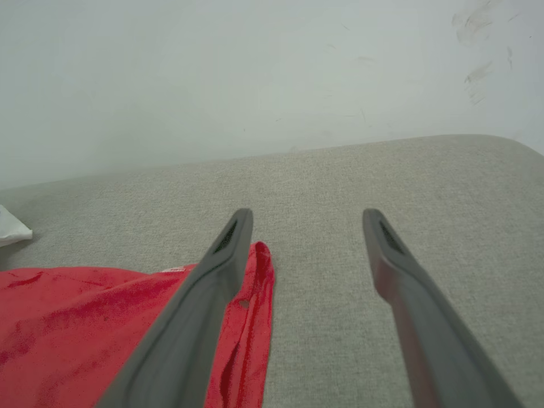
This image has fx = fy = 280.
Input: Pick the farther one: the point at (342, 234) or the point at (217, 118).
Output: The point at (217, 118)
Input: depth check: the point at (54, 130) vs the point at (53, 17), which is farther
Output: The point at (54, 130)
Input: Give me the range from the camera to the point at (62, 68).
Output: 0.515 m
